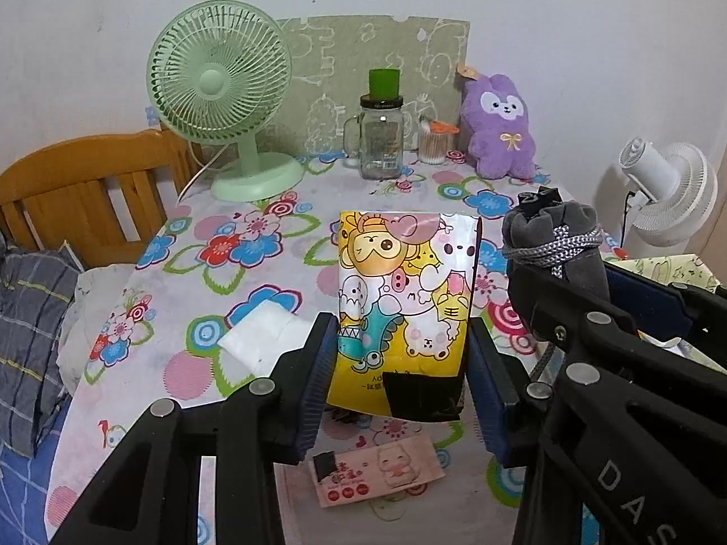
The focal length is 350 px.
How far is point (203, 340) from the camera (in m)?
0.301
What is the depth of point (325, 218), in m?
0.493
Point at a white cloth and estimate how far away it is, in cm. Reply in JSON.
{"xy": [268, 331], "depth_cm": 29.0}
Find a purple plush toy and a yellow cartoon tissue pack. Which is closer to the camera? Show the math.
Purple plush toy: pixel (494, 111), depth ≈ 59.9 cm
Yellow cartoon tissue pack: pixel (404, 266), depth ≈ 11.1 cm
Compare the depths: 11.1 < 59.9
Closer: yellow cartoon tissue pack
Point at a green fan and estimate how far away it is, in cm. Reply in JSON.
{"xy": [221, 61], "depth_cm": 36.4}
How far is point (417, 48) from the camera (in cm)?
60.7
